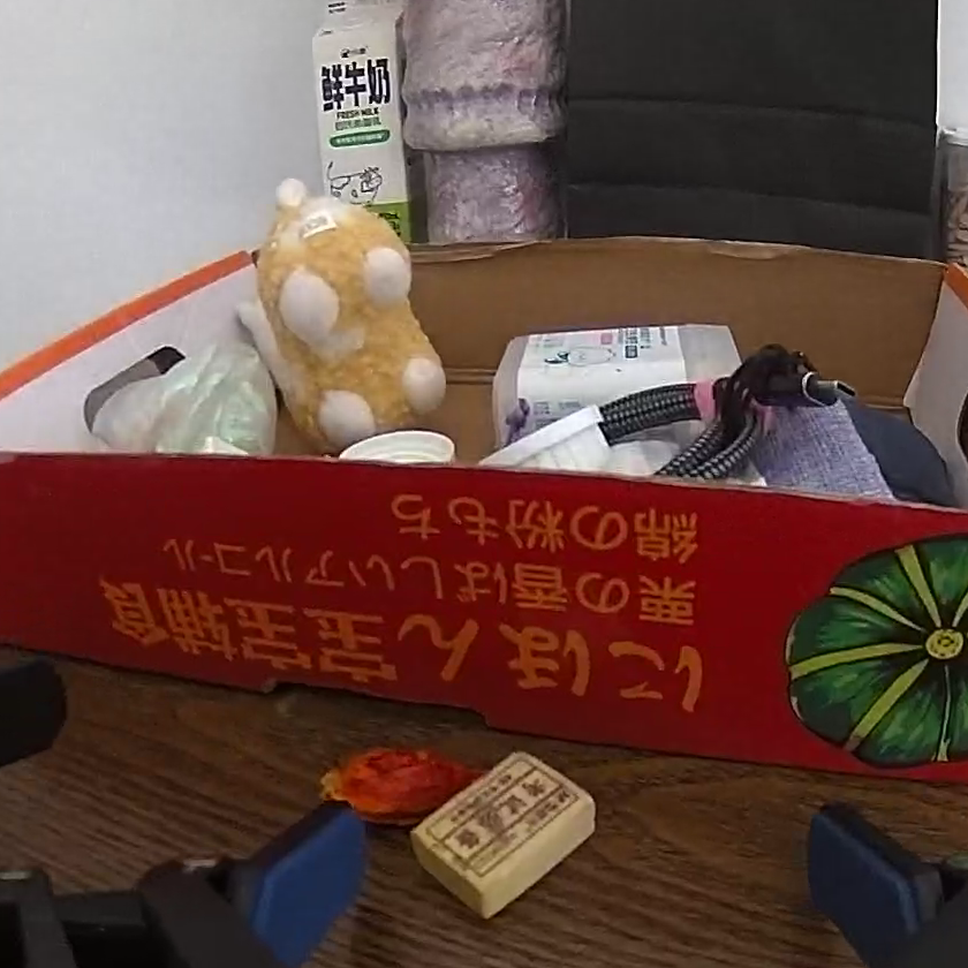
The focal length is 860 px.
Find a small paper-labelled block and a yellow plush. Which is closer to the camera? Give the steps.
Small paper-labelled block: at (515, 823), depth ≈ 16.4 cm
Yellow plush: at (355, 364), depth ≈ 29.3 cm
Depths: 16.4 < 29.3
Closer to the camera: small paper-labelled block
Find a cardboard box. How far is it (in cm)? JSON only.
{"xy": [758, 625], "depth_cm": 16.4}
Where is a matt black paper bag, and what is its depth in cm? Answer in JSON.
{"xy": [751, 0], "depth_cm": 45.5}
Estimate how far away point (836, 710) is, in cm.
17.4
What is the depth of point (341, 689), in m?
0.203
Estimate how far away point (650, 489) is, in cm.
15.1
